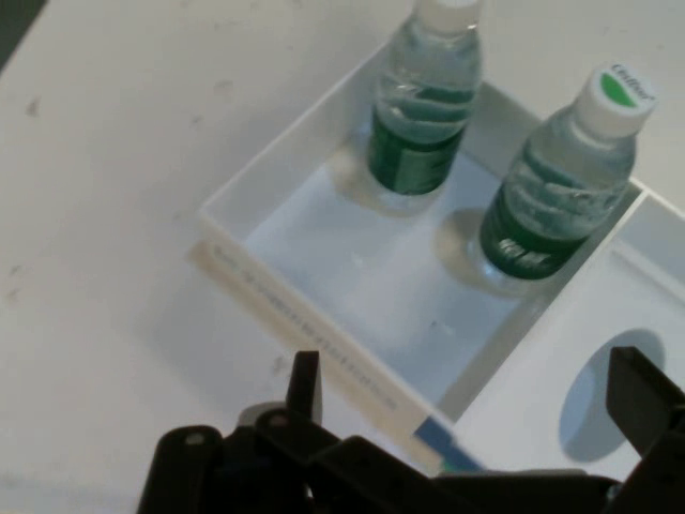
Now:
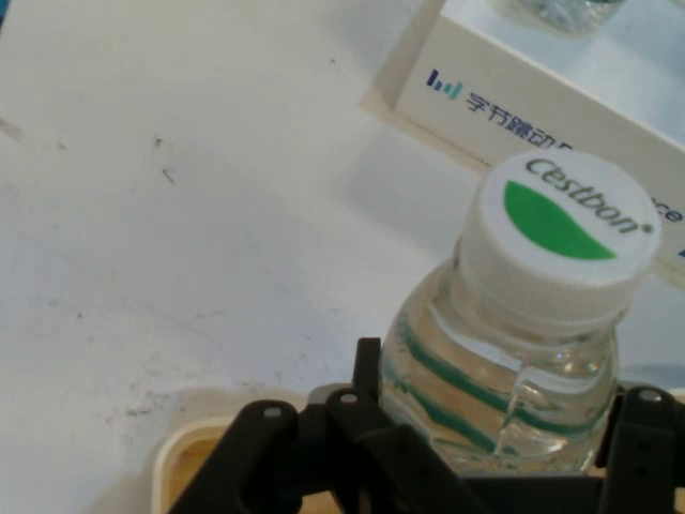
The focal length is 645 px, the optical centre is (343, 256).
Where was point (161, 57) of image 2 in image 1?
[42, 202]
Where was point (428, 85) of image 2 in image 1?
[219, 255]
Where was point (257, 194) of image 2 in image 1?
[74, 323]
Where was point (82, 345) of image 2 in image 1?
out of view
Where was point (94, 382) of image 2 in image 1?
out of view
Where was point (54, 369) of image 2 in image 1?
out of view
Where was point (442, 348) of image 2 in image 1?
out of view
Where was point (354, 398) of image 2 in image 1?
on the gripper
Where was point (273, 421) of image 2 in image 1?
on the gripper
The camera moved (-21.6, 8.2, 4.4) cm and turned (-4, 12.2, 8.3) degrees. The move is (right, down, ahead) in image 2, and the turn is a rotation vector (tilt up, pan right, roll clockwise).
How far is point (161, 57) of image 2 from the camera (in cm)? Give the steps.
Same point in image 1: (42, 202)
Lens distortion: small
Corrected for the turn = (42, 202) rotated by (4, -12.2, -8.3) degrees = (-158, 207)
Disparity in x = -158 - 161 = -319 px
Pixels from centre = -158 - 343 = -501 px
Depth = (focal length * move right - pixels from centre * move ahead) / disparity = (645 * (-21.6) - (-501) * 4.4) / (-319) = (-13932 - (-2204.4)) / (-319) = -11727.6 / (-319) = 36.8 cm
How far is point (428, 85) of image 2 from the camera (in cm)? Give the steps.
Same point in image 1: (219, 255)
Lens distortion: small
Corrected for the turn = (219, 255) rotated by (4, -12.2, -8.3) degrees = (66, 238)
Disparity in x = 66 - 428 = -362 px
Pixels from centre = 66 - 343 = -277 px
Depth = (focal length * move right - pixels from centre * move ahead) / disparity = (645 * (-21.6) - (-277) * 4.4) / (-362) = (-13932 - (-1218.8)) / (-362) = -12713.2 / (-362) = 35.1 cm
